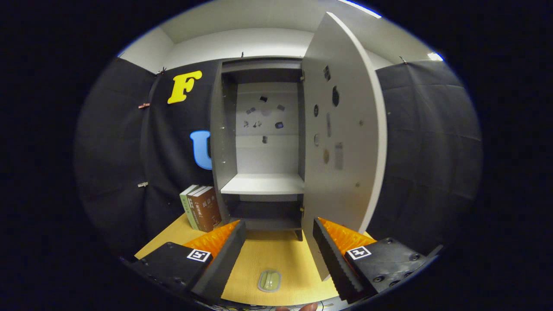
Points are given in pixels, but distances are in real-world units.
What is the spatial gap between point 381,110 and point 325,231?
0.482ft

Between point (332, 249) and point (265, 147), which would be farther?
point (265, 147)

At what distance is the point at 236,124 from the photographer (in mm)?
637

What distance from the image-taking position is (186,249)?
0.065m

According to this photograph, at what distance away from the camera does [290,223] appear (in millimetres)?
548

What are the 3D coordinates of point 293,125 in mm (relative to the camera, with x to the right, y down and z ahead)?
(70, -193, 657)

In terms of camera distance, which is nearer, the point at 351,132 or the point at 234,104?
the point at 351,132

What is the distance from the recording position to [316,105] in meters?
0.299

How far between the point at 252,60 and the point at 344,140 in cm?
46.3

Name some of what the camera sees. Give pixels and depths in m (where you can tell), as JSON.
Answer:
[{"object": "tall grey cabinet", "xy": [264, 143], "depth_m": 0.664}, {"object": "wooden table", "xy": [271, 255]}, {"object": "pale shelf", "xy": [264, 183]}]

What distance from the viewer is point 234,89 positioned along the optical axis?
549 millimetres

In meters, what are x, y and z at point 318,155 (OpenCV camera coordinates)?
(0.088, -0.015, 0.312)

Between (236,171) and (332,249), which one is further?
(236,171)

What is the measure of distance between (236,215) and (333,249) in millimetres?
606

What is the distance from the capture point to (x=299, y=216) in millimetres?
593

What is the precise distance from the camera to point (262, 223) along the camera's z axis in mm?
556

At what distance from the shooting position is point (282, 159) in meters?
0.686

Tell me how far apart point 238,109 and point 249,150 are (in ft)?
0.773
